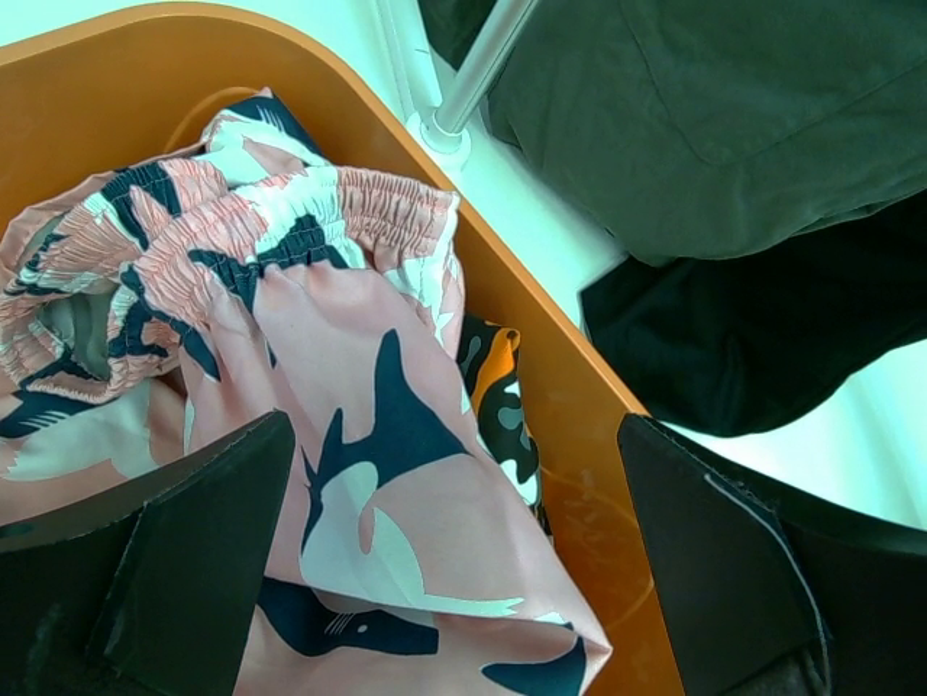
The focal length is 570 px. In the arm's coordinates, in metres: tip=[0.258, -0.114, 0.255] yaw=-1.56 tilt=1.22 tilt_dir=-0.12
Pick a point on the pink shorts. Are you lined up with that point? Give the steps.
Pink shorts: pixel (291, 290)
Where the gripper would land if lowered straight down: (430, 442)
Gap right in the image: about -0.046 m
Gap up in the image: about 0.041 m
Image right, in the arm's axes = (cos(yaw), sin(yaw)) = (cos(-1.56), sin(-1.56)) = (0.011, -1.000)
Image up, in the arm's axes = (-sin(yaw), cos(yaw)) = (1.000, 0.011)
Move = gap right * image right + gap up * image up = -0.046 * (0.011, -1.000) + 0.041 * (1.000, 0.011) = (0.040, 0.046) m
Target = tip + move = (0.258, -0.114) + (0.040, 0.046) = (0.298, -0.068) m
Distance to move = sqrt(0.040^2 + 0.046^2) = 0.061 m
Lined up (within 0.02 m)? 0.061 >= 0.02, so no
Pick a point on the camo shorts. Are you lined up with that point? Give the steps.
Camo shorts: pixel (500, 393)
Where the gripper would land if lowered straight down: (430, 442)
Gap right in the image: about 0.050 m
Gap up in the image: about 0.036 m
Image right, in the arm's axes = (cos(yaw), sin(yaw)) = (cos(-1.56), sin(-1.56)) = (0.011, -1.000)
Image up, in the arm's axes = (-sin(yaw), cos(yaw)) = (1.000, 0.011)
Move = gap right * image right + gap up * image up = 0.050 * (0.011, -1.000) + 0.036 * (1.000, 0.011) = (0.037, -0.050) m
Target = tip + move = (0.258, -0.114) + (0.037, -0.050) = (0.295, -0.164) m
Distance to move = sqrt(0.037^2 + (-0.050)^2) = 0.062 m
Lined up (within 0.02 m)? 0.062 >= 0.02, so no
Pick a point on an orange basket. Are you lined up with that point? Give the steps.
Orange basket: pixel (190, 74)
Where the gripper would land if lowered straight down: (430, 442)
Gap right in the image: about -0.103 m
Gap up in the image: about 0.185 m
Image right, in the arm's axes = (cos(yaw), sin(yaw)) = (cos(-1.56), sin(-1.56)) = (0.011, -1.000)
Image up, in the arm's axes = (-sin(yaw), cos(yaw)) = (1.000, 0.011)
Move = gap right * image right + gap up * image up = -0.103 * (0.011, -1.000) + 0.185 * (1.000, 0.011) = (0.184, 0.105) m
Target = tip + move = (0.258, -0.114) + (0.184, 0.105) = (0.442, -0.009) m
Distance to move = sqrt(0.184^2 + 0.105^2) = 0.212 m
Lined up (within 0.02 m)? 0.212 >= 0.02, so no
